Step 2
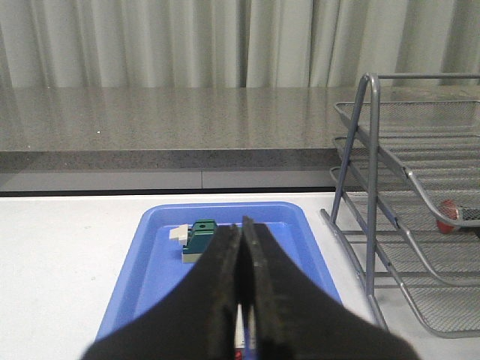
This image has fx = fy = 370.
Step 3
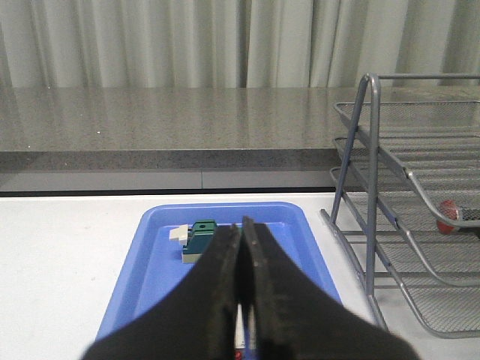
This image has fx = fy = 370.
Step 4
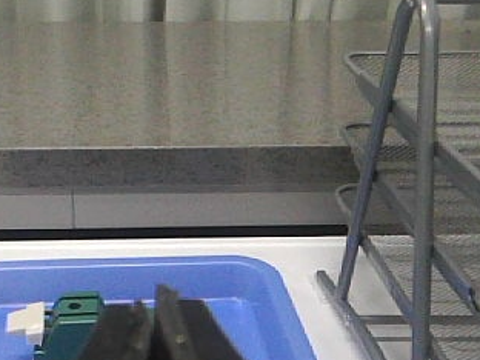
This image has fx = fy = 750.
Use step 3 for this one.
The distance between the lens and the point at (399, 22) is 115.5 centimetres.
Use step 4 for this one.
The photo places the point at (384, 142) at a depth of 54.7 centimetres.
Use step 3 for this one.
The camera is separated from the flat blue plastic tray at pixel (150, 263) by 52.4 centimetres.
